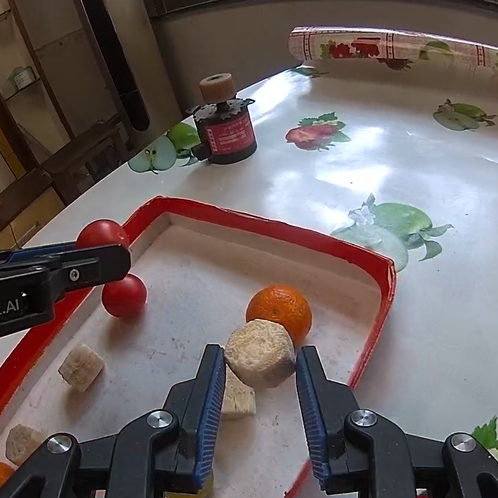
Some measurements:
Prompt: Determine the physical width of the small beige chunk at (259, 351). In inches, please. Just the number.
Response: 1.0

